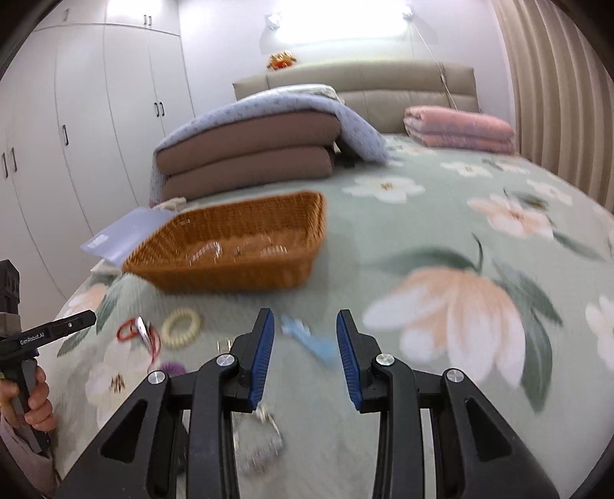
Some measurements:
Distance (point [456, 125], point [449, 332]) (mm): 1181
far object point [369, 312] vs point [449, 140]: point [449, 140]
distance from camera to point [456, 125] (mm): 874
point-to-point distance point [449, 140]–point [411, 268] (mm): 1081
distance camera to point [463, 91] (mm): 1147
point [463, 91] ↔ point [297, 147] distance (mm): 1597
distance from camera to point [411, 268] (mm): 268
